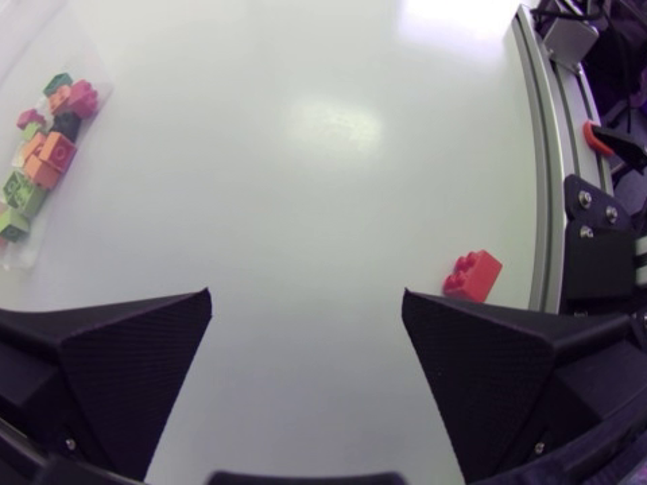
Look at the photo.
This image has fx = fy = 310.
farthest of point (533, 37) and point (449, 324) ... Point (533, 37)
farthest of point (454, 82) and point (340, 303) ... Point (454, 82)
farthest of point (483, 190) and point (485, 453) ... Point (483, 190)
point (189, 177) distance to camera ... 8.9 in
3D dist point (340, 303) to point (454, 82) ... 9.2 in
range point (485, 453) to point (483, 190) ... 8.5 in
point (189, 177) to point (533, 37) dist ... 15.7 in
